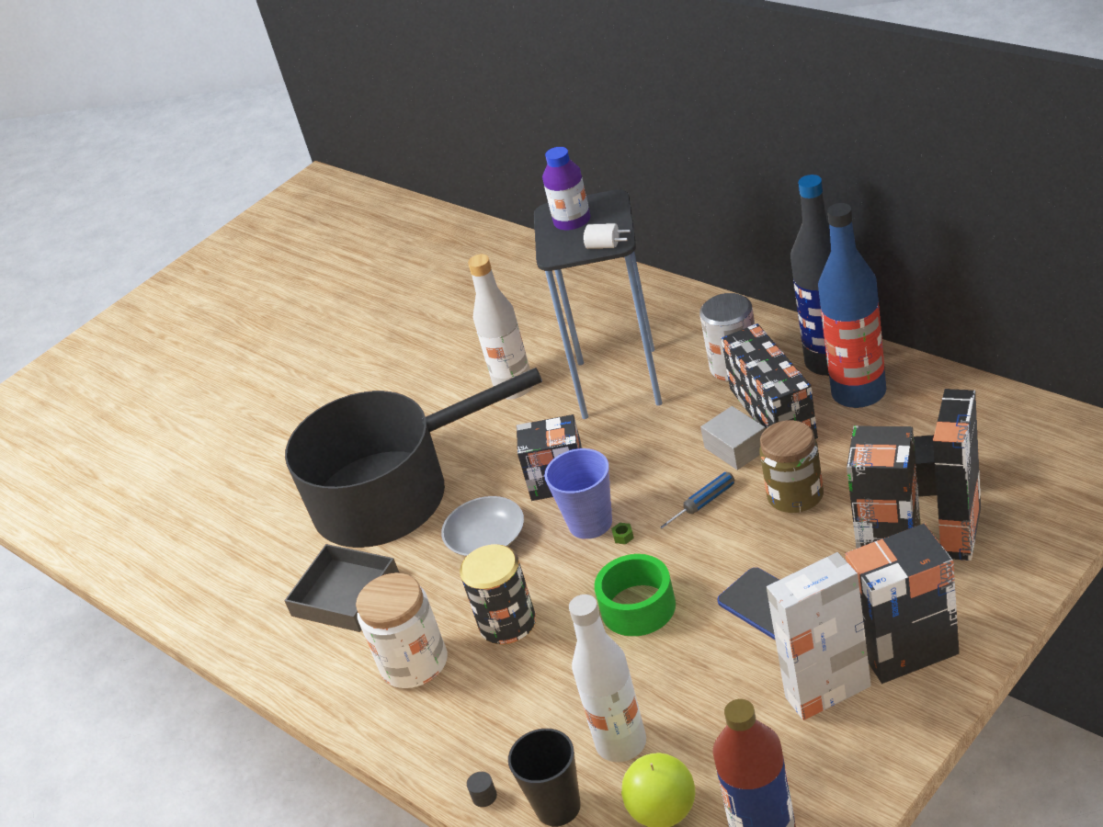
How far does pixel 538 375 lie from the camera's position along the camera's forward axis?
215.9cm

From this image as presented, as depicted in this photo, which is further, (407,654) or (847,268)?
(847,268)

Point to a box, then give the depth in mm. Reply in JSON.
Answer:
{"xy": [882, 482], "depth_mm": 1845}

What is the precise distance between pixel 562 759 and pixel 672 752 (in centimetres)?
13.2

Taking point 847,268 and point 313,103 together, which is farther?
point 313,103

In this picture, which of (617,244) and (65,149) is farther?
(65,149)

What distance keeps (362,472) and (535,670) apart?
0.488 m

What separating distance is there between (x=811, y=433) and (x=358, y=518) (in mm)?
611

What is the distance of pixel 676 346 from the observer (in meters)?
2.375

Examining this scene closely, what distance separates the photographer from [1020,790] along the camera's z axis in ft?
8.099

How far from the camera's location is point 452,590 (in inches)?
81.89

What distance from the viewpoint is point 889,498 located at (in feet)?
6.097

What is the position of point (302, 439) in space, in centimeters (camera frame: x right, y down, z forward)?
(-34.9, 3.7, 223.6)

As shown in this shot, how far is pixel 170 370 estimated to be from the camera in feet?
8.534

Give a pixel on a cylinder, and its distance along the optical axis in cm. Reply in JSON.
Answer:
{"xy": [482, 788], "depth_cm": 179.0}

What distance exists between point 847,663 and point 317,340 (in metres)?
1.141

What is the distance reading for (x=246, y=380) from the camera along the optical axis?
2535 millimetres

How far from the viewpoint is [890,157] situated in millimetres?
2072

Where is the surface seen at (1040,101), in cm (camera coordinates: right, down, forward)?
(57.1, -36.5, 186.4)
